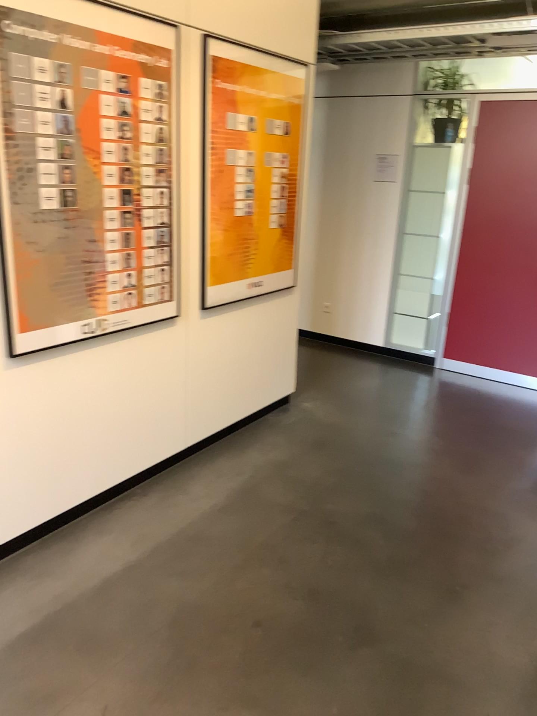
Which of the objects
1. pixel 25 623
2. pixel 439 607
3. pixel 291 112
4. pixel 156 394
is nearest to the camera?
pixel 25 623

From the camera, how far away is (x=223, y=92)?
2.95 metres

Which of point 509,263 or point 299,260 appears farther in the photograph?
point 299,260

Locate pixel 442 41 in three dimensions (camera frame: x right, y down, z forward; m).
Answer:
(1.01, -1.78, 3.44)

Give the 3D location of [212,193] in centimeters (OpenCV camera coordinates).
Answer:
(-28, -81, 306)

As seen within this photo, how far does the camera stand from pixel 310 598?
229 centimetres

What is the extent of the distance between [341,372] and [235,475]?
189 centimetres

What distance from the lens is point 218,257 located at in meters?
3.22

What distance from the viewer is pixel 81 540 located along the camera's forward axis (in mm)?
2564

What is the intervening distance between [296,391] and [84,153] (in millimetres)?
2492

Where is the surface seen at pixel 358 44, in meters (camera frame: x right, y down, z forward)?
(0.55, -1.87, 3.65)

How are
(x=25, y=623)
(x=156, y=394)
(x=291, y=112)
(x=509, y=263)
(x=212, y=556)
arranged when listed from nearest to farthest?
(x=25, y=623) → (x=212, y=556) → (x=156, y=394) → (x=291, y=112) → (x=509, y=263)

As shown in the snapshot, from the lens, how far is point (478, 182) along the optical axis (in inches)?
179

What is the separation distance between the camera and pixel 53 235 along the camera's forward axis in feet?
7.49

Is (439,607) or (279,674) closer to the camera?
(279,674)

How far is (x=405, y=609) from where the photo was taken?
2248 mm

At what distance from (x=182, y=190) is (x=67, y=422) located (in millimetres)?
1191

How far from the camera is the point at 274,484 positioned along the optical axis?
3.11m

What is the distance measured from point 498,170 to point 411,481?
2.58 metres

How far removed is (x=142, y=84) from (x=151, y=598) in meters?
2.07

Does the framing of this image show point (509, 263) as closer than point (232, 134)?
No

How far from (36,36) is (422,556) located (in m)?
2.52

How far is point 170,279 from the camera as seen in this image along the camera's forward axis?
9.61 ft
